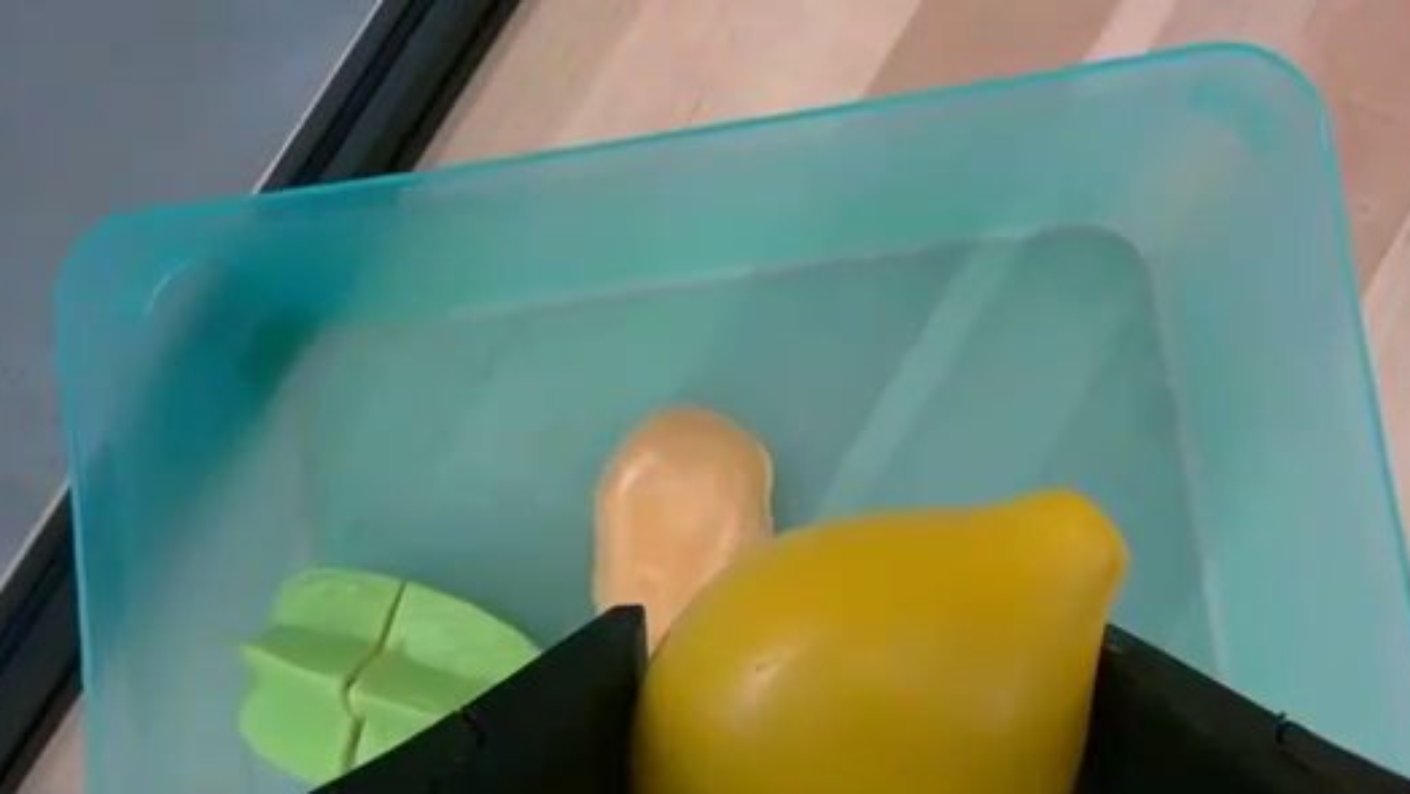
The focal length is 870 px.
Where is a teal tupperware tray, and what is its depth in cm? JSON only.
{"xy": [1282, 351], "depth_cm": 22.2}
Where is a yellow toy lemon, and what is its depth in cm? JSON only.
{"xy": [867, 714], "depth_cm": 7.5}
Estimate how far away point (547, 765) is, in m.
0.068
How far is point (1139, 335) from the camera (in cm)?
22.6
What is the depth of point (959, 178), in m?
0.208
